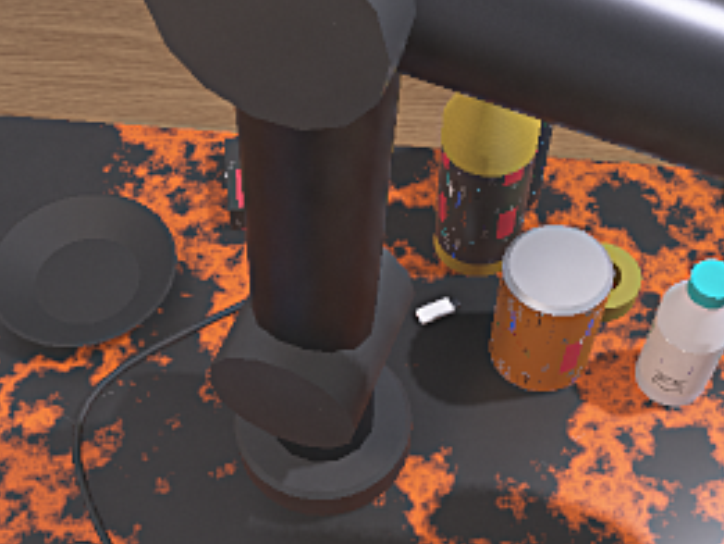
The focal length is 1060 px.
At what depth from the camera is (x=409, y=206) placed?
0.879 metres

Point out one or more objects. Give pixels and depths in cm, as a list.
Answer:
- bottle (689, 334): 69.7 cm
- can (550, 306): 68.9 cm

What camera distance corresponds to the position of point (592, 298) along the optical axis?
69.1 cm

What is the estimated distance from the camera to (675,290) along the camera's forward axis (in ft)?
2.326

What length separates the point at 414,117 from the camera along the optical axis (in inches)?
78.08

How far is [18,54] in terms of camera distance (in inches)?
82.58

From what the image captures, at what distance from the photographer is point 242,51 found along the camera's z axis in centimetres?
39.3

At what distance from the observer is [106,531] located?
0.715 meters

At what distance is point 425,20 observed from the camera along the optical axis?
0.385 m
